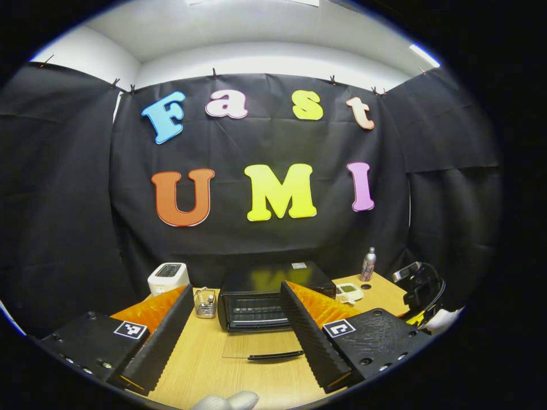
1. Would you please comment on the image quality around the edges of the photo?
Fisheye distortion with dark, black corners
2. Camera distance of the point at (168, 278)? Use cm. Round it.
~49 cm.
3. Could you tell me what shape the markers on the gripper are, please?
Square
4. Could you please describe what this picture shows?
A wide-angle view past two black and orange gripper jaws shows a wooden table with a black oven-like appliance and other items, in front of black curtains with colourful letters spelling "Fast UMI".
5. Distance of the spot at (276, 237) from the lens? Use cm. Round it.
~82 cm.
